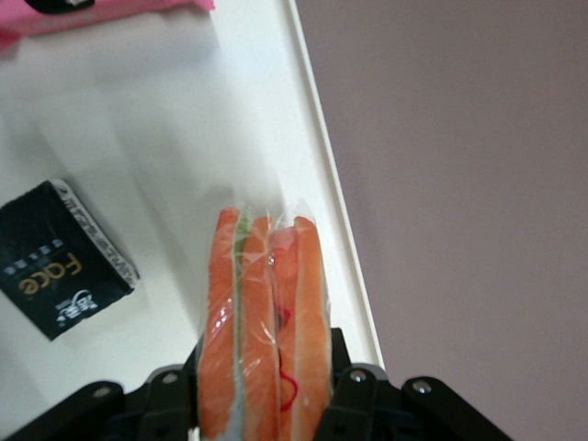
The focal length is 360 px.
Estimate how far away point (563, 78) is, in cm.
25.0
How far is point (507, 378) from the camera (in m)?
0.29
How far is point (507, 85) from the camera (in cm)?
24.3
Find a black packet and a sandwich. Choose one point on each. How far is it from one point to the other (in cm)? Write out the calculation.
Black packet: at (62, 258), depth ~ 18.3 cm
Sandwich: at (263, 317), depth ~ 12.4 cm
Difference across the image ~ 11.1 cm
Depth difference = 18.3 - 12.4 = 5.9 cm
Distance = sqrt(difference across the image**2 + depth difference**2) = sqrt(11.1**2 + 5.9**2) = 12.6 cm
